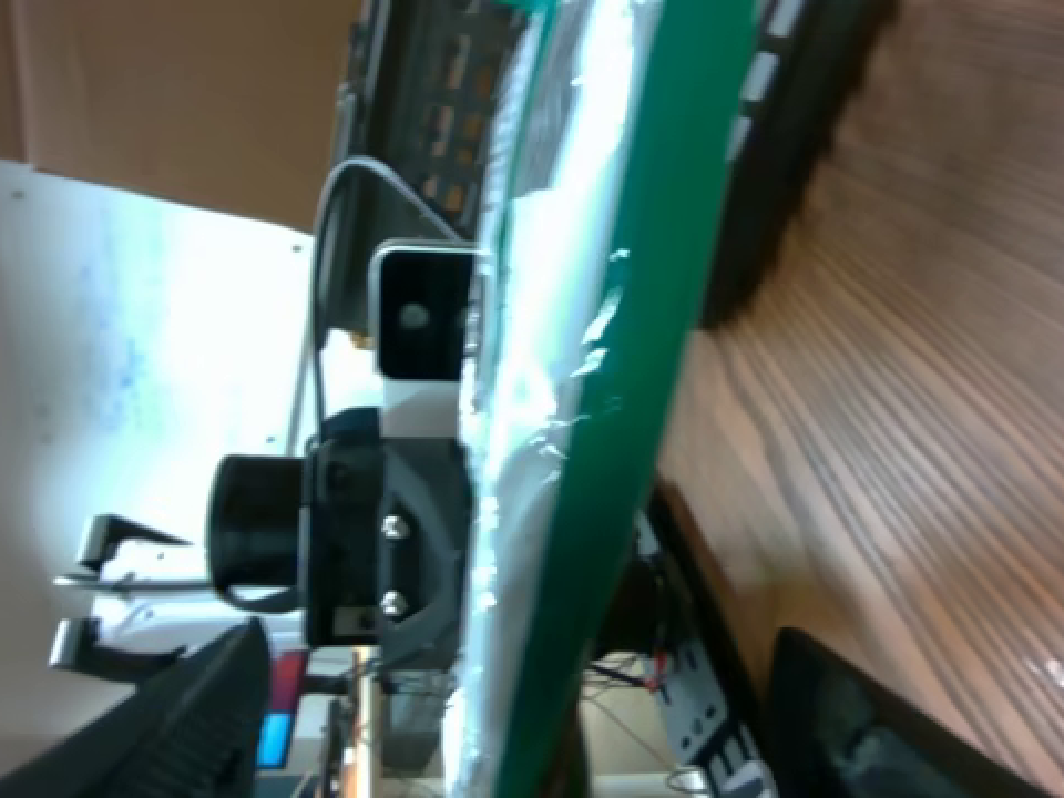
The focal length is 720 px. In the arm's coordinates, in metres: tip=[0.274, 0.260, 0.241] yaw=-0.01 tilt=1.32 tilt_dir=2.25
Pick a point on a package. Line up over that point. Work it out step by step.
Package: at (557, 280)
Where the gripper would land: right of the image
Gap right in the image ~ 0.028 m (as if seen from straight overhead; perspective puts the point's pixel left of the landing spot)
Gap up in the image ~ 0.040 m
Image right, in the arm's axes = (cos(yaw), sin(yaw)) = (cos(-0.01), sin(-0.01)) = (1.000, -0.010)
Image up, in the arm's axes = (-sin(yaw), cos(yaw)) = (0.010, 1.000)
Move = gap right * image right + gap up * image up = 0.028 * (1.000, -0.010) + 0.040 * (0.010, 1.000) = (0.028, 0.040) m
New position = tip + move = (0.274, 0.260) + (0.028, 0.040) = (0.302, 0.300) m
Distance to move = sqrt(0.028**2 + 0.040**2) = 0.049 m
Lined up to begin with (within 0.02 m)? 0.049 >= 0.02, so no
